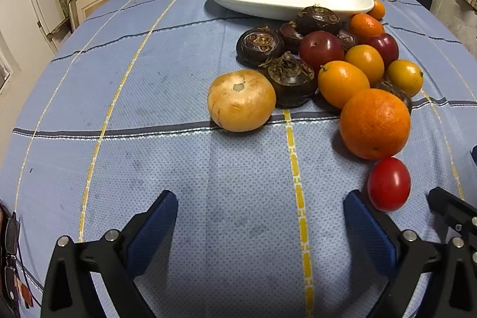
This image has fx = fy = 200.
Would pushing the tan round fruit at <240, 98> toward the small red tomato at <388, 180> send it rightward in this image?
yes
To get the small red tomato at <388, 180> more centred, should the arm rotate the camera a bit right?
yes
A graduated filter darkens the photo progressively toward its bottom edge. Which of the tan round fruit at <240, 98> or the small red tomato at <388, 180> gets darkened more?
the small red tomato
